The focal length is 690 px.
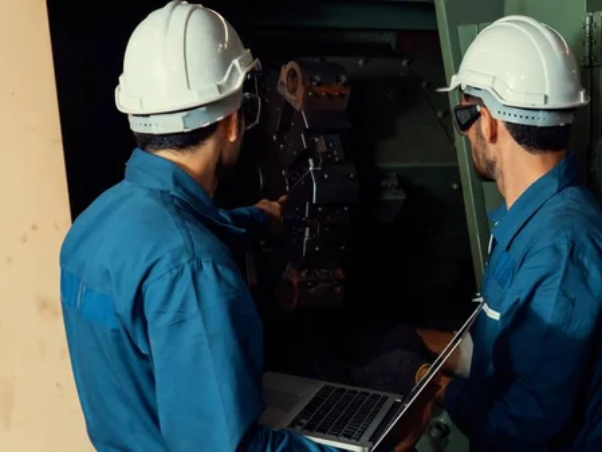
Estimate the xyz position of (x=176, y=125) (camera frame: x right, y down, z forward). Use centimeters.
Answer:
(-21, -17, 119)

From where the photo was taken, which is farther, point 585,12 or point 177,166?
point 585,12

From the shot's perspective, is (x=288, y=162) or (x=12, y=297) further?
(x=288, y=162)

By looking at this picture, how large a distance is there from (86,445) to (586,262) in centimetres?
117

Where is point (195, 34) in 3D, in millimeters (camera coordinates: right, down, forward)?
(-184, -333, 1208)

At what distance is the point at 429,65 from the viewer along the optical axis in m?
2.32

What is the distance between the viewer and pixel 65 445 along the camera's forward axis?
1603 mm

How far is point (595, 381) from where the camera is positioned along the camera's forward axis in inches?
52.2

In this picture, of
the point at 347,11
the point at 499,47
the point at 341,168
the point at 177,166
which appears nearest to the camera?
the point at 177,166

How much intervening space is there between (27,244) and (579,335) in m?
1.15

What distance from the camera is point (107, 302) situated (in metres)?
1.13

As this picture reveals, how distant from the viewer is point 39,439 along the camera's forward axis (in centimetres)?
158

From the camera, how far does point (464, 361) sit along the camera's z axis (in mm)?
1605

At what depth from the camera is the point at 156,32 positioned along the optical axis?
1207mm

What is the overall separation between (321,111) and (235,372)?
95cm

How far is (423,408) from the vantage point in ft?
4.77

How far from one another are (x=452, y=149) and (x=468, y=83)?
79cm

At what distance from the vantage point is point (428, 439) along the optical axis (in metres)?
1.91

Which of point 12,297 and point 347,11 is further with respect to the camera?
point 347,11

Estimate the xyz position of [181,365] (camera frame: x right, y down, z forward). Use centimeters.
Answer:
(-18, 21, 105)

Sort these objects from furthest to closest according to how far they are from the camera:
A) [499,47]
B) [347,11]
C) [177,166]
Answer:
[347,11] > [499,47] > [177,166]

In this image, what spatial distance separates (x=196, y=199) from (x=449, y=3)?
99 cm

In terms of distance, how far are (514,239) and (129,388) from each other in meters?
0.80
